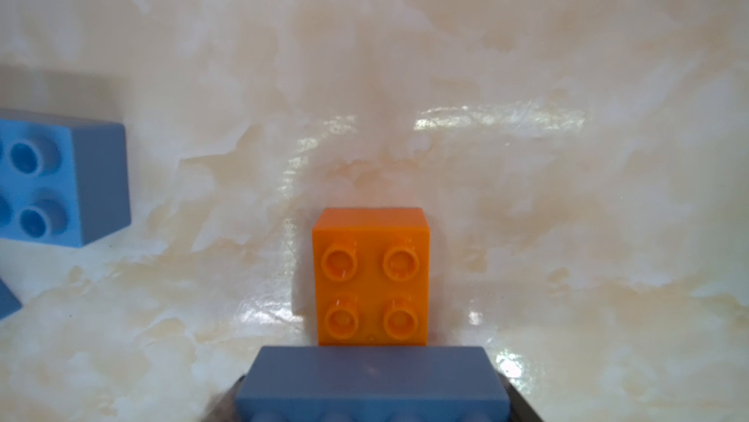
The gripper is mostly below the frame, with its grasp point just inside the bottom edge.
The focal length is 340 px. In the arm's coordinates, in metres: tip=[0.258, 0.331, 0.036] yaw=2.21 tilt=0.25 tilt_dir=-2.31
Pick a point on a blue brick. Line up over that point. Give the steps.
Blue brick: at (373, 413)
Going straight down, the gripper lands at: (365, 402)
Error right in the image ≈ 0.003 m
Error up in the image ≈ 0.012 m, ignoring height (the point only appears below the landing spot because of the viewpoint)
Image right, in the arm's axes = (cos(yaw), sin(yaw)) = (cos(2.21), sin(2.21)) = (-0.597, 0.803)
Image up, in the arm's axes = (-sin(yaw), cos(yaw)) = (-0.803, -0.597)
Move = error right × image right + error up × image up = 0.003 × (-0.597, 0.803) + 0.012 × (-0.803, -0.597) = (-0.011, -0.005) m
Target = tip + move = (0.258, 0.331) + (-0.011, -0.005) = (0.247, 0.326) m
Length of the move = √((-0.011)² + (-0.005)²) = 0.012 m
Lined up to begin with (within 0.02 m)? 0.012 < 0.02, so yes
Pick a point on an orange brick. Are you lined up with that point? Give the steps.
Orange brick: at (371, 278)
Going straight down, the gripper lands at: (365, 402)
Error right in the image ≈ 0.001 m
Error up in the image ≈ 0.033 m
Image right, in the arm's axes = (cos(yaw), sin(yaw)) = (cos(2.21), sin(2.21)) = (-0.597, 0.803)
Image up, in the arm's axes = (-sin(yaw), cos(yaw)) = (-0.803, -0.597)
Move = error right × image right + error up × image up = 0.001 × (-0.597, 0.803) + 0.033 × (-0.803, -0.597) = (-0.027, -0.019) m
Target = tip + move = (0.258, 0.331) + (-0.027, -0.019) = (0.231, 0.312) m
Length of the move = √((-0.027)² + (-0.019)²) = 0.033 m
Lined up (within 0.02 m)? 0.033 ≥ 0.02, so no
